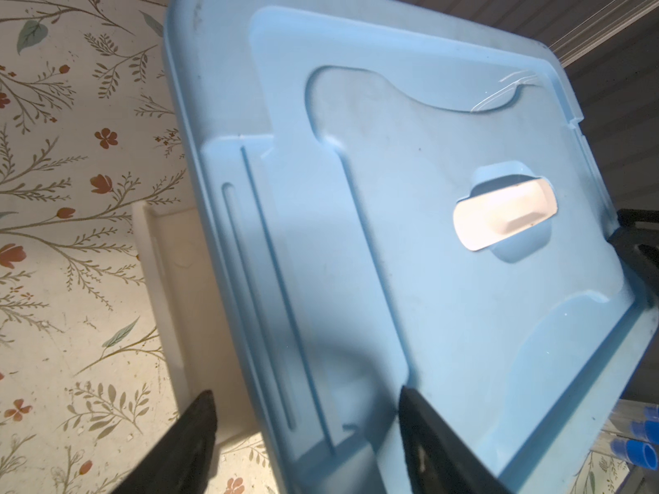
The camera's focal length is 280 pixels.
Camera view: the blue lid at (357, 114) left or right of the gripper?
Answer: Right.
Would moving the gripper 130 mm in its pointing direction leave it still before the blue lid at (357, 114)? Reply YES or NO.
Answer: NO.
